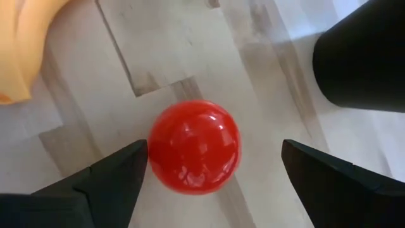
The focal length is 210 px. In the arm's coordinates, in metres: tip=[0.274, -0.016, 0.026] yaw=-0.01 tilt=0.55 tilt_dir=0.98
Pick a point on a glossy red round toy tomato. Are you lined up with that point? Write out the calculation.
Glossy red round toy tomato: pixel (194, 147)
Going straight down, the gripper lands at: (218, 147)
Offset right in the image ≈ -0.013 m
Offset up in the image ≈ 0.001 m
Image right, in the arm's axes = (cos(yaw), sin(yaw)) = (cos(-0.01), sin(-0.01)) = (1.000, -0.010)
Image up, in the arm's axes = (-sin(yaw), cos(yaw)) = (0.010, 1.000)
Move = offset right × image right + offset up × image up = -0.013 × (1.000, -0.010) + 0.001 × (0.010, 1.000) = (-0.013, 0.001) m
Target = tip + move = (0.274, -0.016) + (-0.013, 0.001) = (0.261, -0.015) m
Length of the move = √((-0.013)² + 0.001²) = 0.013 m
Lined up (within 0.02 m)? 0.013 < 0.02, so yes
